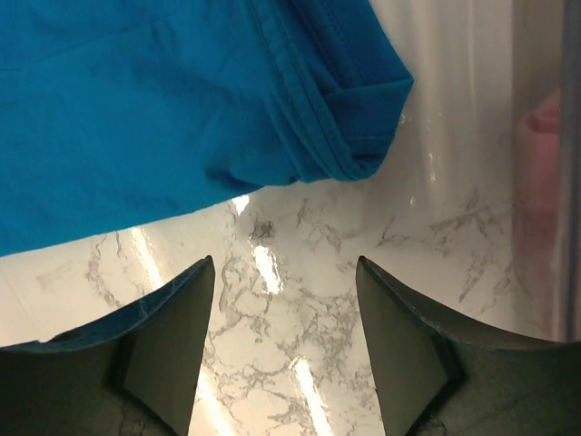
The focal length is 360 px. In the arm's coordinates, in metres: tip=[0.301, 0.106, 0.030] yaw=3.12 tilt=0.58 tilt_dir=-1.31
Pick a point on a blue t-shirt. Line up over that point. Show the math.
Blue t-shirt: pixel (148, 111)
Where the gripper would land: (292, 249)
Error right in the picture ≈ -0.060 m
Error up in the picture ≈ 0.064 m
Picture right, in the arm's axes = (cos(yaw), sin(yaw)) = (cos(3.12), sin(3.12)) = (-1.000, 0.022)
Picture up, in the arm's axes = (-sin(yaw), cos(yaw)) = (-0.022, -1.000)
Move = error right * picture right + error up * picture up = -0.060 * (-1.000, 0.022) + 0.064 * (-0.022, -1.000) = (0.059, -0.065) m
Target = tip + move = (0.301, 0.106) + (0.059, -0.065) = (0.360, 0.041) m
Distance to move = sqrt(0.059^2 + (-0.065)^2) = 0.088 m
Already lined up (within 0.02 m)? 0.088 >= 0.02, so no
